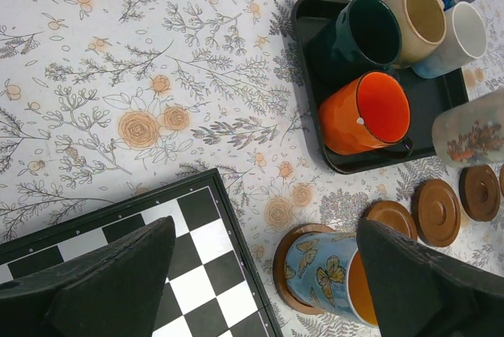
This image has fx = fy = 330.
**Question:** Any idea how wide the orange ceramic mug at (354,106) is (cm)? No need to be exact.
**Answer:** about 11 cm

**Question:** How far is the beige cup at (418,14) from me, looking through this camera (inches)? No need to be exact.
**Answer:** about 18 in

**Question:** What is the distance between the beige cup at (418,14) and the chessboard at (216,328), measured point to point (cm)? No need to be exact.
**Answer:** about 49 cm

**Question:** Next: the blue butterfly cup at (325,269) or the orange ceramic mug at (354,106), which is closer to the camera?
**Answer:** the blue butterfly cup

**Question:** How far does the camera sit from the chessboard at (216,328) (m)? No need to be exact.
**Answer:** about 0.33 m

